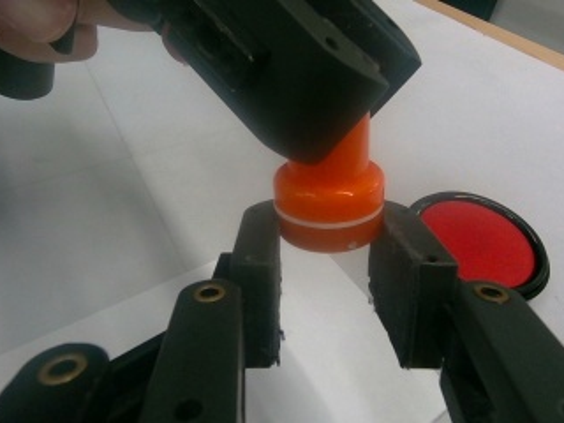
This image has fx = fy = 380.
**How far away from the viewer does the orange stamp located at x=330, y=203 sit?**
7.1 cm

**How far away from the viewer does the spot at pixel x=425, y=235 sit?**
7.9 cm

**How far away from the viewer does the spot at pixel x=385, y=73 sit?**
8.2 cm

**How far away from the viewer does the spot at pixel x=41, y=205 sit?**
20.1 cm

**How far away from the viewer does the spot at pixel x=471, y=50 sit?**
37.1 cm

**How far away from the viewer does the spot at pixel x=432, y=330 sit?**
7.4 cm

